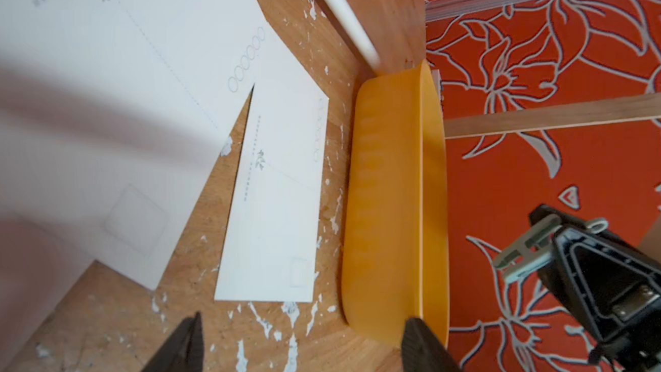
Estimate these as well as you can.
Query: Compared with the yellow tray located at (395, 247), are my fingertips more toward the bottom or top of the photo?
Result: Bottom
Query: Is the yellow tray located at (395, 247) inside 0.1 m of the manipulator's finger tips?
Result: No
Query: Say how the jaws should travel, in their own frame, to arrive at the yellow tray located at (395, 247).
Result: 0.067 m right / 0.091 m down / 0.130 m forward
